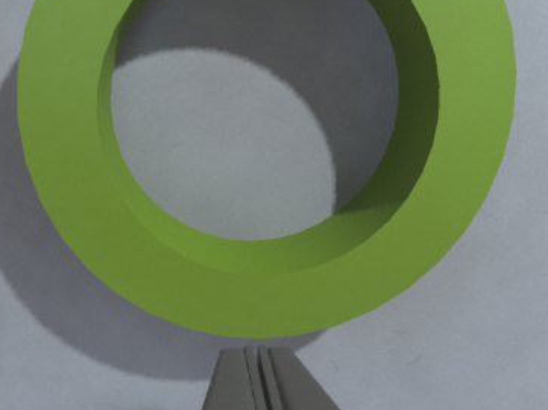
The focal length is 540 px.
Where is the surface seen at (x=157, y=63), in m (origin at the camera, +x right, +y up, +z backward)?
(-0.030, 0.036, -0.136)

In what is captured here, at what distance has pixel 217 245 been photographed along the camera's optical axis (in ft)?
0.475

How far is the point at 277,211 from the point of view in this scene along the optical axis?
0.152m

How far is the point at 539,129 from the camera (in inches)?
6.21

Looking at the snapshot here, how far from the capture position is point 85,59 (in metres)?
0.110

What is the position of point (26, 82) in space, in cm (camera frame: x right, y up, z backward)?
(-5.3, 2.6, -11.0)

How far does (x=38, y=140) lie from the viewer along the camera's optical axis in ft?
0.372

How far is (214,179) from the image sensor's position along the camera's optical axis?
14.7 cm

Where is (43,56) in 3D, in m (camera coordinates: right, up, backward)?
(-0.049, 0.031, -0.109)

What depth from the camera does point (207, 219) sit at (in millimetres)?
150

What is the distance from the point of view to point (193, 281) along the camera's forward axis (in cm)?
12.9

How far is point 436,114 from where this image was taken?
12.8 cm
